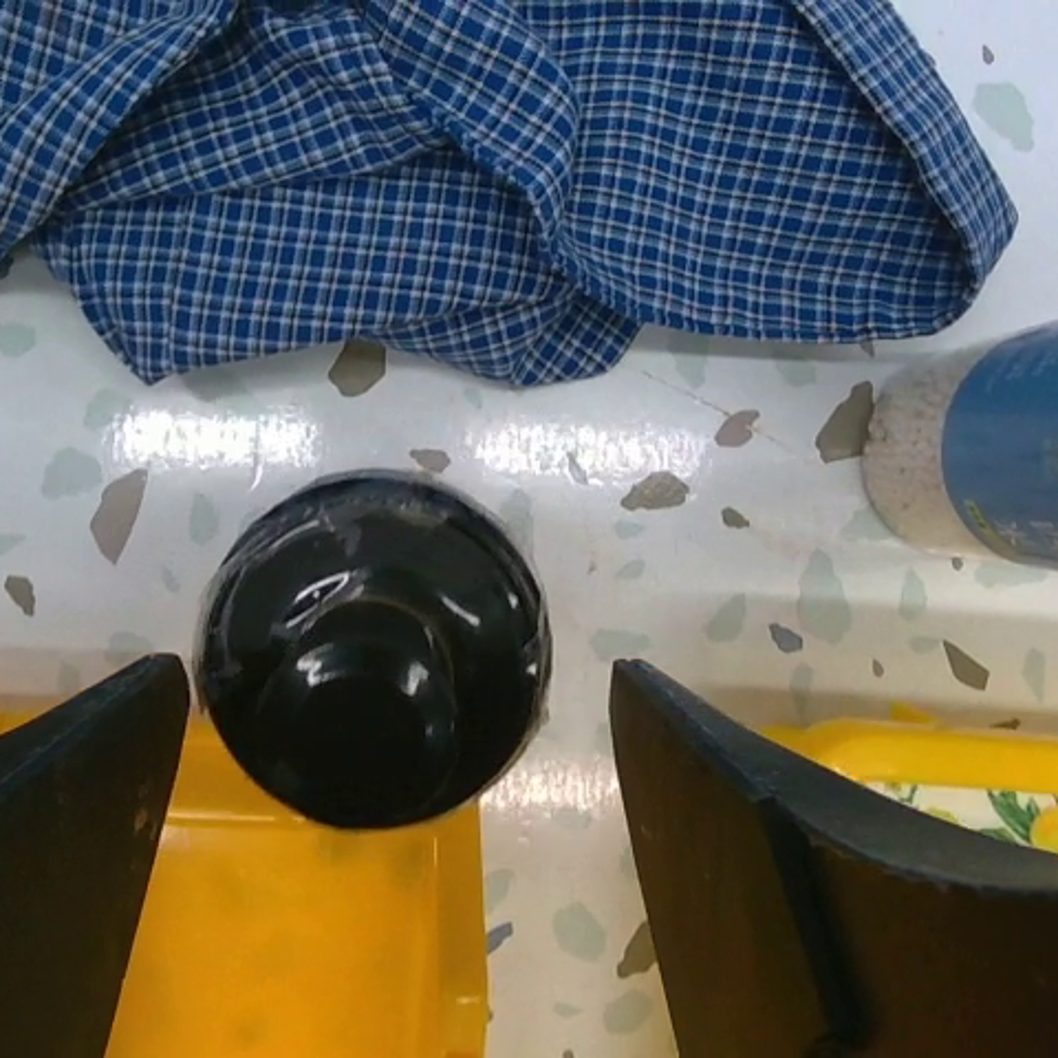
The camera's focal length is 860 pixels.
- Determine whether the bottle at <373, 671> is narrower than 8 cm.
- Yes.
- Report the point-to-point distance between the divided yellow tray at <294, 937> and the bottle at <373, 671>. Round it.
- 18 cm.
